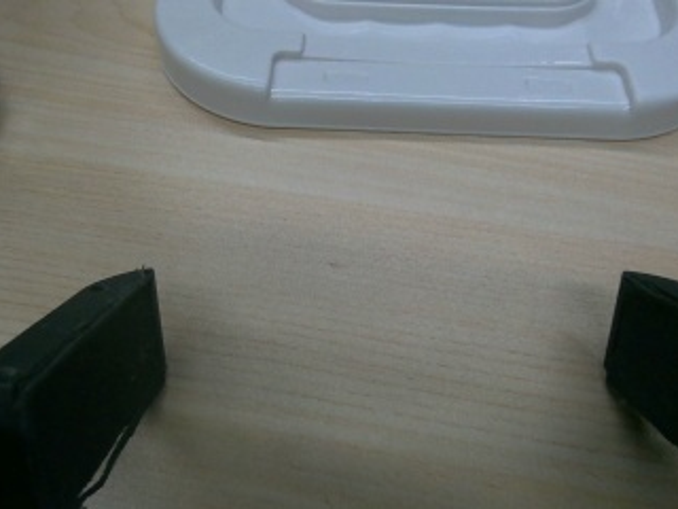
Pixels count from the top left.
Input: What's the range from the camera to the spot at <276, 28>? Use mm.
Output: 137 mm.
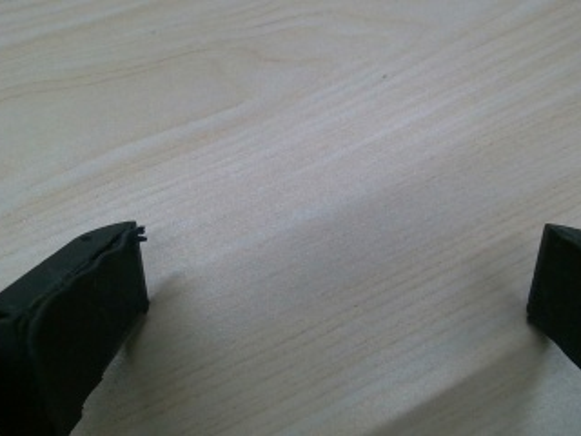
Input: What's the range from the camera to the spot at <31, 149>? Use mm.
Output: 122 mm.
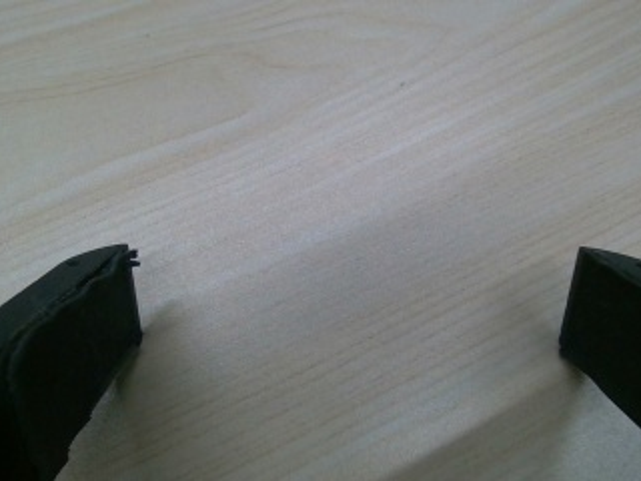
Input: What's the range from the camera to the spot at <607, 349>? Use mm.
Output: 76 mm.
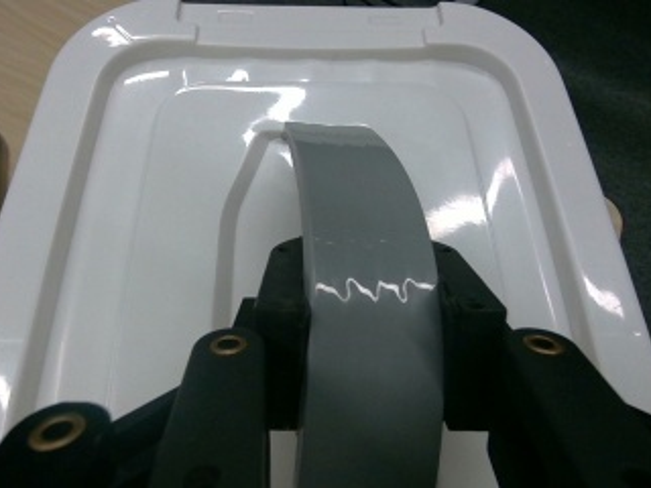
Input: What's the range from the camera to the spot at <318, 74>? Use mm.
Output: 197 mm.
